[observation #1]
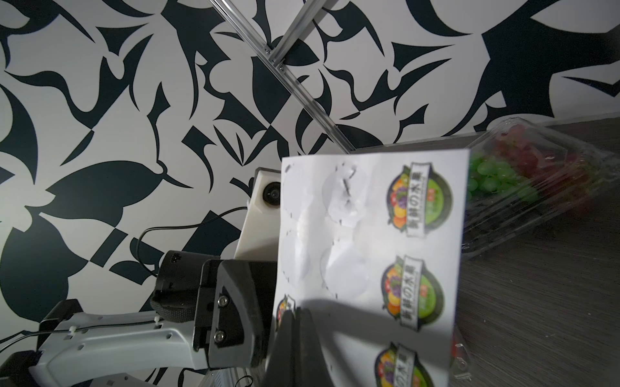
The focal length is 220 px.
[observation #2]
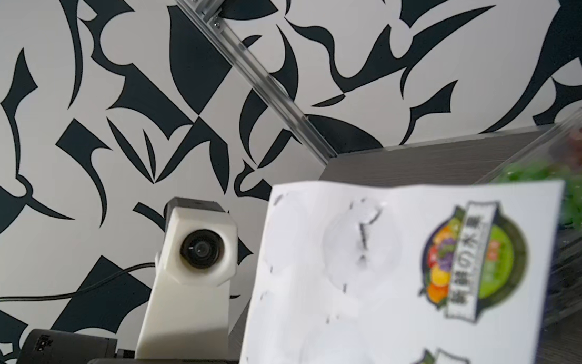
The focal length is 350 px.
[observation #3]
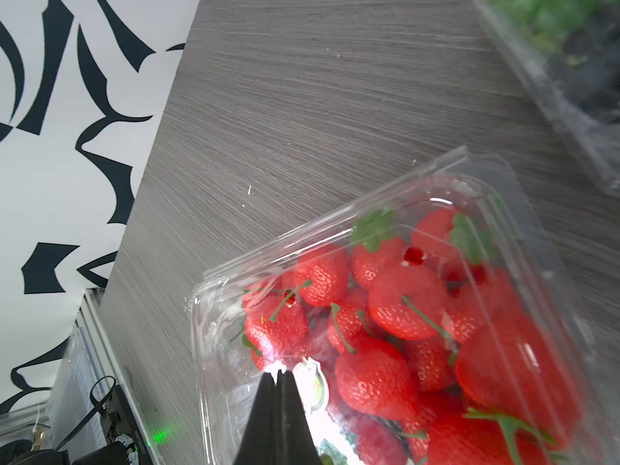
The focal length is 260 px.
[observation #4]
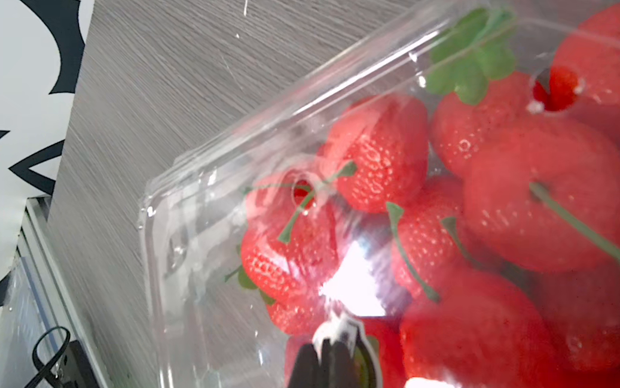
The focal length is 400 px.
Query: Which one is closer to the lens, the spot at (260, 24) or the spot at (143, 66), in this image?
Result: spot at (260, 24)
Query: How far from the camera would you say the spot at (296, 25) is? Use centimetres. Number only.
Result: 22.1
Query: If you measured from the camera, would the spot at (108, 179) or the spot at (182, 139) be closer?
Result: spot at (182, 139)
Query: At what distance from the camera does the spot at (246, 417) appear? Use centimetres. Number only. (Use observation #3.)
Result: 23.2
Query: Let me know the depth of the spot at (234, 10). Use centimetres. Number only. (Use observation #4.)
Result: 25.8
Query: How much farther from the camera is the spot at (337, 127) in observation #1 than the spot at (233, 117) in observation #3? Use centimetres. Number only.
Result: 50.1
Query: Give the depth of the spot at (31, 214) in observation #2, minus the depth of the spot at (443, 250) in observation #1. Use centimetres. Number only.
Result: 48.4
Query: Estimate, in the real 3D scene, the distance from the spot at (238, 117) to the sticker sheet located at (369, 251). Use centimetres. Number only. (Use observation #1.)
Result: 68.1
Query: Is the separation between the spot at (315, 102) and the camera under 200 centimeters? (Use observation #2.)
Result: Yes.
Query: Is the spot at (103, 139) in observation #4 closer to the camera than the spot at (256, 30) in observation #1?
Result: Yes.
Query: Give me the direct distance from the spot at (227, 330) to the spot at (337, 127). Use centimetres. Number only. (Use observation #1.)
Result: 76.8
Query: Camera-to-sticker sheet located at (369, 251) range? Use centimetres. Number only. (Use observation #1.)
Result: 8.4
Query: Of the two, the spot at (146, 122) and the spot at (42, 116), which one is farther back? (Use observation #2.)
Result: spot at (146, 122)
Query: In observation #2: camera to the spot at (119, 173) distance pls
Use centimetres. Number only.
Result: 63.9
